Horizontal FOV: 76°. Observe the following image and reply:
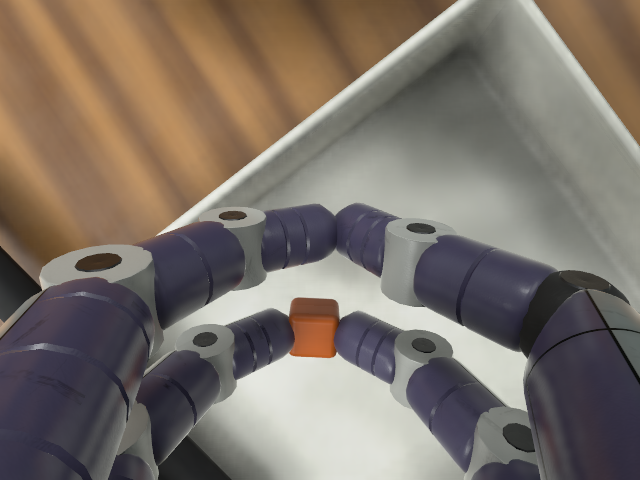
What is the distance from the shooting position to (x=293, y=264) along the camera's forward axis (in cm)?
16.8

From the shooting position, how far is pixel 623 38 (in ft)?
0.797

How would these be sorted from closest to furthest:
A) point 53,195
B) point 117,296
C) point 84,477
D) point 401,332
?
point 84,477 → point 117,296 → point 401,332 → point 53,195

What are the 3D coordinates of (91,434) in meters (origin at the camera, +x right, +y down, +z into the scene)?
(-0.039, 0.033, 0.069)

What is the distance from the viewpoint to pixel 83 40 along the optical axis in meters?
0.269

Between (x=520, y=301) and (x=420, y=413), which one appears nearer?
(x=520, y=301)

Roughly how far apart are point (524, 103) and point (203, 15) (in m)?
0.204

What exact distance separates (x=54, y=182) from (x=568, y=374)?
310 mm

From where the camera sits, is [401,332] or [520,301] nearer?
[520,301]

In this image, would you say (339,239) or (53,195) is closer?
(339,239)

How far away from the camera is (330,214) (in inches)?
6.84

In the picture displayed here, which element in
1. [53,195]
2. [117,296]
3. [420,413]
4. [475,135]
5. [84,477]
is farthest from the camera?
[53,195]

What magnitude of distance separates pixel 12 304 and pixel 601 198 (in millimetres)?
342

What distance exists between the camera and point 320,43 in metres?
0.257

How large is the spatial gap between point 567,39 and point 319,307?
219 mm

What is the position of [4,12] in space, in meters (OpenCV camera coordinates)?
(-0.211, -0.152, 0.273)

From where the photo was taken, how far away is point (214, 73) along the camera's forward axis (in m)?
0.264

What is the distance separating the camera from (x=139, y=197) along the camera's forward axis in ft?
0.898

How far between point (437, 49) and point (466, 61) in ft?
0.139

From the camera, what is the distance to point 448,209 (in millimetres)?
250

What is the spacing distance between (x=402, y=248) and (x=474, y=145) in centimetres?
13.6

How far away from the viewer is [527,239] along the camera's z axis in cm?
24.7

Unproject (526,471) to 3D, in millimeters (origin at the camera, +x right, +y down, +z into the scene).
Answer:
(62, 69, 122)
